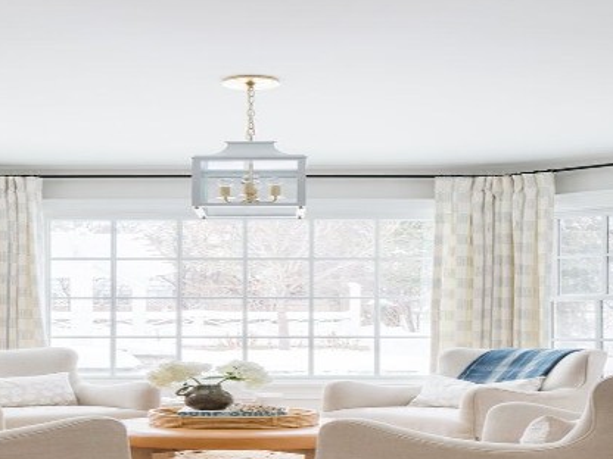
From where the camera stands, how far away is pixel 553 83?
215 inches

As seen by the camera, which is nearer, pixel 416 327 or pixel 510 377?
pixel 510 377

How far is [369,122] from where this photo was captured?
254 inches

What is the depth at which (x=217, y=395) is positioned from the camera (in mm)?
5261

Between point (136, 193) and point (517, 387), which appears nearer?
point (517, 387)

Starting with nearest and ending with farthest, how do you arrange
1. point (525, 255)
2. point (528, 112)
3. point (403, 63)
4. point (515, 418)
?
point (515, 418) → point (403, 63) → point (528, 112) → point (525, 255)

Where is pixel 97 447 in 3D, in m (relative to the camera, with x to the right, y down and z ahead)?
(-0.73, 0.77, 3.65)

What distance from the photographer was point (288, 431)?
16.0 feet

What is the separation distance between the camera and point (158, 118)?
20.5 feet

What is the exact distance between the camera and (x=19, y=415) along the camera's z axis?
5839 millimetres

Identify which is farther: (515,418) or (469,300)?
(469,300)

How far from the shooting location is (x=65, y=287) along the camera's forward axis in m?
8.29

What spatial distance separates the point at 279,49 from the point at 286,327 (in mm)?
3982

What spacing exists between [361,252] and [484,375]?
217cm

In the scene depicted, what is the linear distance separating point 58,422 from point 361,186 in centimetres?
495

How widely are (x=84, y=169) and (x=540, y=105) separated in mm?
3701

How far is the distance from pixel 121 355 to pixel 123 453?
4629mm

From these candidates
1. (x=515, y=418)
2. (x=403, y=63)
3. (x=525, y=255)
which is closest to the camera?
(x=515, y=418)

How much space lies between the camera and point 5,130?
259 inches

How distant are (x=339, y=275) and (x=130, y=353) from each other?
1766 mm

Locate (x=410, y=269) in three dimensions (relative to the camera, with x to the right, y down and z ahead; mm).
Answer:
(818, 323, 8464)

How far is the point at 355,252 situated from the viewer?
27.7 ft

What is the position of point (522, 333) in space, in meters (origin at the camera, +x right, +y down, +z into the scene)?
(1.59, 0.77, 7.92)
